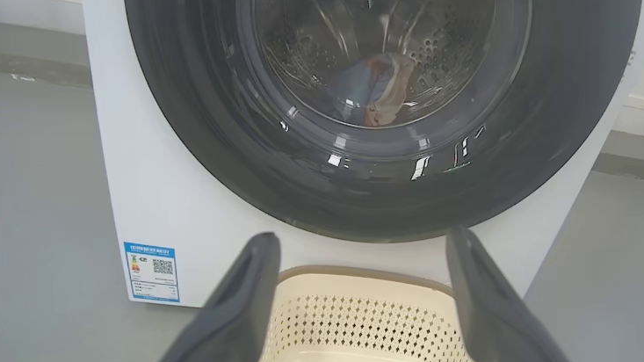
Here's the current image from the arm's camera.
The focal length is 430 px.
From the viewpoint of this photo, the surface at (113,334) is 0.621 m away.
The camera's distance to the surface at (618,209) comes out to 1.105 m.
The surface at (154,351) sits 0.604 m from the camera.
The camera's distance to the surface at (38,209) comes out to 0.815 m.
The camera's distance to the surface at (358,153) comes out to 0.504 m.
